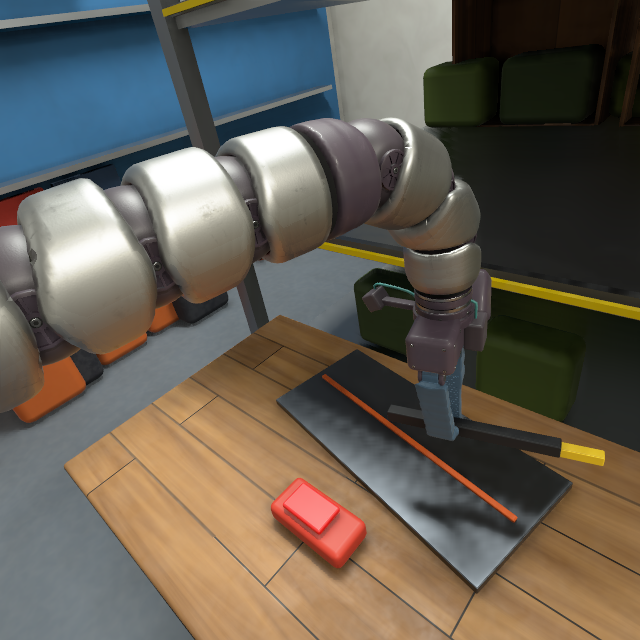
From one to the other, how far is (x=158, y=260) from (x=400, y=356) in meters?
1.467

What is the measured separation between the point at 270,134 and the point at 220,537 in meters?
0.602

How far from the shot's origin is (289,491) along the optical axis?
677 millimetres

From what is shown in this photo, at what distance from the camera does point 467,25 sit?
6.373ft

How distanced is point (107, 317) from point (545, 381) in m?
1.223

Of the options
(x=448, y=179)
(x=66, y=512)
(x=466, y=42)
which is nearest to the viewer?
(x=448, y=179)

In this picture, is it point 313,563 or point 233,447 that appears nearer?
point 313,563

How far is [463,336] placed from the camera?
49.7 centimetres

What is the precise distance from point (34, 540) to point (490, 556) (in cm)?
178.4

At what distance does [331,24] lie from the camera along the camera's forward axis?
496.4 cm

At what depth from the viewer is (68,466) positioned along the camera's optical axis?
0.846 metres

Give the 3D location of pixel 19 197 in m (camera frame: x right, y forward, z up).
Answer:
(-1.815, 2.640, 0.740)

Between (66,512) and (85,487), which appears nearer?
(85,487)

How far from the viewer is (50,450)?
2056mm

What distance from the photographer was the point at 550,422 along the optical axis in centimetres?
74.4

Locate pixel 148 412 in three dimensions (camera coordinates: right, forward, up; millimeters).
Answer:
(-368, 939, -199)

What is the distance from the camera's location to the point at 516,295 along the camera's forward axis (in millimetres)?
1862

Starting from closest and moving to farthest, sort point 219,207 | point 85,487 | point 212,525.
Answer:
point 219,207
point 212,525
point 85,487

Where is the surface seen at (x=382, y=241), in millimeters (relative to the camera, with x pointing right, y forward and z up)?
(165, 1155, 207)

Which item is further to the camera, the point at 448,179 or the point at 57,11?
the point at 57,11

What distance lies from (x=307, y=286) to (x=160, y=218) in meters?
2.728

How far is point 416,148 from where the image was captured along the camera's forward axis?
34.4cm

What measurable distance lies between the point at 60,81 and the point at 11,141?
478 mm
